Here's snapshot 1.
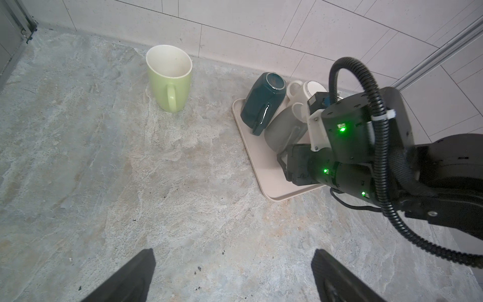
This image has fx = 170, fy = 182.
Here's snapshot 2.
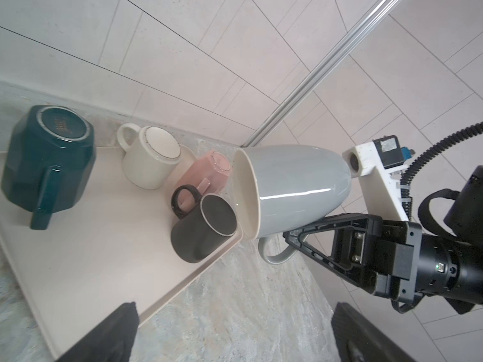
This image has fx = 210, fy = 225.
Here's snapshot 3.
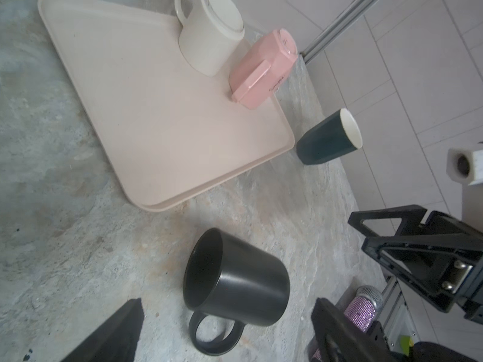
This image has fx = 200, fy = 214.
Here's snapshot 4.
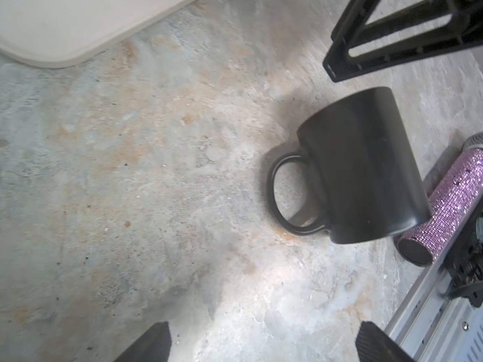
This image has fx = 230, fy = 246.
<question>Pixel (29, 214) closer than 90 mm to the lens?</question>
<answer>No.</answer>
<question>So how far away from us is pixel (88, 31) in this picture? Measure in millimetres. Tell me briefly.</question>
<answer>181 mm.</answer>
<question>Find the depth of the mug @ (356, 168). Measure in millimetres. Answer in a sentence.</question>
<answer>It's 167 mm away.</answer>
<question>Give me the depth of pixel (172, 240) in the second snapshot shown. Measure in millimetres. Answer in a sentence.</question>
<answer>Pixel (172, 240) in the second snapshot shown sits about 367 mm away.</answer>
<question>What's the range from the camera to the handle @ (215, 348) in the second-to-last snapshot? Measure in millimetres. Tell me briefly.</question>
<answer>Approximately 224 mm.</answer>
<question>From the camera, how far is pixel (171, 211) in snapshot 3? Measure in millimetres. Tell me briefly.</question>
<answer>Roughly 247 mm.</answer>
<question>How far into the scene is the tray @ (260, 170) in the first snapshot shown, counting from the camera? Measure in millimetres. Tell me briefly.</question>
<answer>Looks like 396 mm.</answer>
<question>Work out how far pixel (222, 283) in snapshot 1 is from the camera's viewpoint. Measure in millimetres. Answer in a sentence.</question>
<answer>I'd say 285 mm.</answer>
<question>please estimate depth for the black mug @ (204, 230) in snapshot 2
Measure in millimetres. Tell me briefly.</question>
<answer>Approximately 328 mm.</answer>
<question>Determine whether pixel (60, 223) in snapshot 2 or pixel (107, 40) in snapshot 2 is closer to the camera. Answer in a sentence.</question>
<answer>Pixel (60, 223) in snapshot 2 is the nearer one.</answer>
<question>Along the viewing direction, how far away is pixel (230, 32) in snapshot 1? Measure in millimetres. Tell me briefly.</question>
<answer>About 475 mm.</answer>
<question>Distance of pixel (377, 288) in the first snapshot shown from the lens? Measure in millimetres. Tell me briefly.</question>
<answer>Looks like 360 mm.</answer>
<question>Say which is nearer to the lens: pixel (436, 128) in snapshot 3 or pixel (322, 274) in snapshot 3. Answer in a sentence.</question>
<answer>The nearer one is pixel (322, 274) in snapshot 3.</answer>
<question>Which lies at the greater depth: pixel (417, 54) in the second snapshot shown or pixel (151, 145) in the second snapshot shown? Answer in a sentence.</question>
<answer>Pixel (417, 54) in the second snapshot shown lies farther out.</answer>
